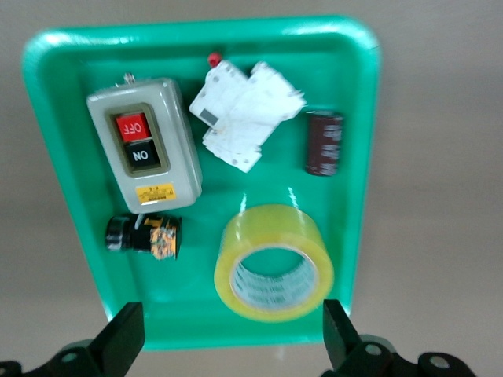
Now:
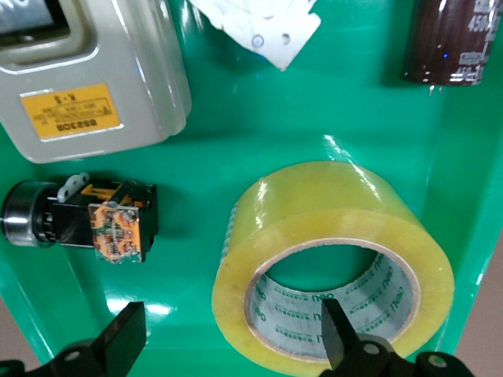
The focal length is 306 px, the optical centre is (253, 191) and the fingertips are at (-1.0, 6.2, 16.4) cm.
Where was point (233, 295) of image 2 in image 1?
[225, 274]
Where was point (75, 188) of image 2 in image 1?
[140, 221]
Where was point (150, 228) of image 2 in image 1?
[178, 241]
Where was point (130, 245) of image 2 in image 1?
[170, 250]
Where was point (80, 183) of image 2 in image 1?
[142, 217]
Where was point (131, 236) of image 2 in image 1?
[171, 246]
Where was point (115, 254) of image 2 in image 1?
[161, 256]
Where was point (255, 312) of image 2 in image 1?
[236, 285]
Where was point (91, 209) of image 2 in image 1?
[151, 232]
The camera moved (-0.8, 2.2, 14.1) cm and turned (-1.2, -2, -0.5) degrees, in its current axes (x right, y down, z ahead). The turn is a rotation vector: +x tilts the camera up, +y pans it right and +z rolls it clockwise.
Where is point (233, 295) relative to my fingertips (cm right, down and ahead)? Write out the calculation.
Same point in image 1: (225, 274)
Lens distortion: small
With the camera's turn undone = (225, 274) rotated by (1.2, 2, 0.5) degrees = (235, 267)
Disparity in y = 267 - 295 = -28 px
Pixels from centre = 267 - 191 = 76 px
Depth = (focal length * move down - pixels from centre * move ahead) / disparity = (306 * 2.2 - 76 * 14.1) / (-28) = (673.2 - 1071.6) / (-28) = -398.4 / (-28) = 14.2 cm
Right of the camera = (x - centre x) * depth / focal length = (233 - 253) * 14.2 / 306 = -0.9 cm
Down from the camera = (y - centre y) * depth / focal length = (295 - 191) * 14.2 / 306 = 4.8 cm
Offset = (right, down, depth) - fingertips = (-0.9, 4.8, 14.2) - (-1.0, 6.2, 16.4) = (0.1, -1.4, -2.2) cm
If I closed now, would that point be between the fingertips? maybe
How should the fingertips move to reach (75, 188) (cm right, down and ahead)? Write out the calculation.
Same point in image 1: (140, 221)
Lens distortion: small
With the camera's turn undone = (140, 221) rotated by (1.2, 2, 0.5) degrees = (152, 213)
Disparity in x = 152 - 75 = 77 px
Pixels from centre = 152 - 253 = -101 px
Depth = (focal length * move right - pixels from centre * move ahead) / disparity = (306 * (-0.8) - (-101) * 14.1) / 77 = (-244.8 - (-1424.1)) / 77 = 1179.3 / 77 = 15.3 cm
Right of the camera = (x - centre x) * depth / focal length = (75 - 253) * 15.3 / 306 = -8.9 cm
Down from the camera = (y - centre y) * depth / focal length = (188 - 191) * 15.3 / 306 = -0.2 cm
Offset = (right, down, depth) - fingertips = (-8.9, -0.2, 15.3) - (-1.0, 6.2, 16.4) = (-7.9, -6.4, -1.1) cm
If I closed now, would that point be between the fingertips? no
